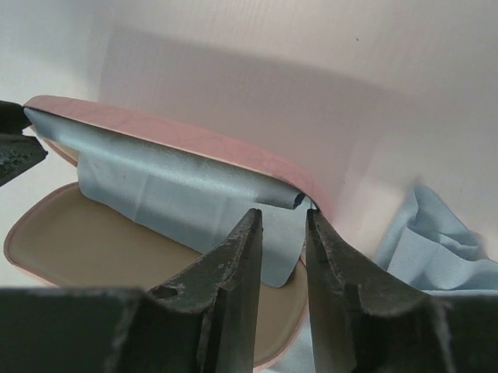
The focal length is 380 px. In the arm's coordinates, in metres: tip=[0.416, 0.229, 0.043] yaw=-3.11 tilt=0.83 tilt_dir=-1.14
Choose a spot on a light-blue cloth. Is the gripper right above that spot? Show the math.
Light-blue cloth: pixel (430, 252)
Where the gripper would land: (283, 216)
Error right in the image: about 0.054 m
Error up in the image: about -0.018 m
Image right, in the arm's axes = (cos(yaw), sin(yaw)) = (cos(-3.11), sin(-3.11)) = (-1.000, -0.032)
Image up, in the arm's axes = (-sin(yaw), cos(yaw)) = (0.032, -1.000)
Move = error right * image right + error up * image up = 0.054 * (-1.000, -0.032) + (-0.018) * (0.032, -1.000) = (-0.055, 0.016) m
Goal = tip + move = (0.416, 0.229) + (-0.055, 0.016) = (0.361, 0.245) m
Distance to move = sqrt((-0.055)^2 + 0.016^2) = 0.057 m
Lined up (within 0.02 m)? 0.057 >= 0.02, so no
